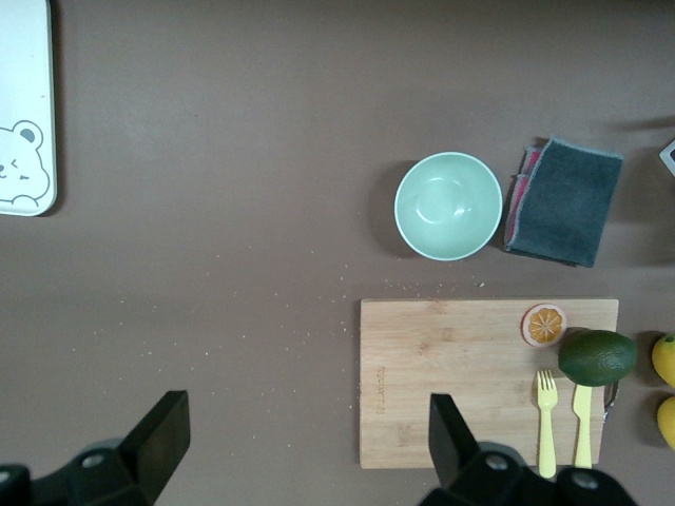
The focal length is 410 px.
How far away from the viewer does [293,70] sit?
0.471 metres

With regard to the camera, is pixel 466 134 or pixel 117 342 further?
pixel 117 342

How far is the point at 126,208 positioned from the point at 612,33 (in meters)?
0.611

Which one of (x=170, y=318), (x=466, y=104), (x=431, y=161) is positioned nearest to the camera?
(x=431, y=161)

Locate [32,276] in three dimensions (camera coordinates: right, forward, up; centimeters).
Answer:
(-39.0, 51.1, -2.8)

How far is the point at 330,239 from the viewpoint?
50.7 centimetres

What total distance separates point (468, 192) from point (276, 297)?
10.51 inches

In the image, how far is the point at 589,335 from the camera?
1.586 ft

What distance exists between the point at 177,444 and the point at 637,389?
62.8cm

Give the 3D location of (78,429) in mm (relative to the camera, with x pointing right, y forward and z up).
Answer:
(-357, 551, -239)

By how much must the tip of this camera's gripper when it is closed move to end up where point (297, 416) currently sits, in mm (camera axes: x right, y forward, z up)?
(-46, 387, -160)

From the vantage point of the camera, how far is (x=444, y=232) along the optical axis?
1.605ft

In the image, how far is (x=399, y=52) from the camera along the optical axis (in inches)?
18.44

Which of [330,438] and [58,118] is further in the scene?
[330,438]

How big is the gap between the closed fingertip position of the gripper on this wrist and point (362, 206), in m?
0.359

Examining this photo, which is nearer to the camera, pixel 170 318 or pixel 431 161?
pixel 431 161

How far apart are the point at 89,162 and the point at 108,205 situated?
2.11 inches

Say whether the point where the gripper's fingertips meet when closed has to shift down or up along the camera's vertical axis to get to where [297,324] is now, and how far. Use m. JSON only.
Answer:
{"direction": "down", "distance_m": 0.030}

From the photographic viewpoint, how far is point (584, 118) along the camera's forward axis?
484 millimetres

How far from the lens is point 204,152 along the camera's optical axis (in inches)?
19.14

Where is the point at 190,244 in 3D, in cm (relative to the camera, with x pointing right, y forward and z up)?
(-18.6, 50.6, 1.3)

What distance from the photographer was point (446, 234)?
487mm

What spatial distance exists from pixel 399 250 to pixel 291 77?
9.53 inches

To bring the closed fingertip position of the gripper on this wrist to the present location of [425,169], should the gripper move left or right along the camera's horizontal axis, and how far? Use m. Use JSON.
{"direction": "right", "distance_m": 0.107}

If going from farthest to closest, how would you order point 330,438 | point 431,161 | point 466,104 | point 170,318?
point 330,438
point 170,318
point 466,104
point 431,161

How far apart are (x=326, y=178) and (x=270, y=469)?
0.406 m

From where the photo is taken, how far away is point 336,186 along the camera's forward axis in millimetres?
495
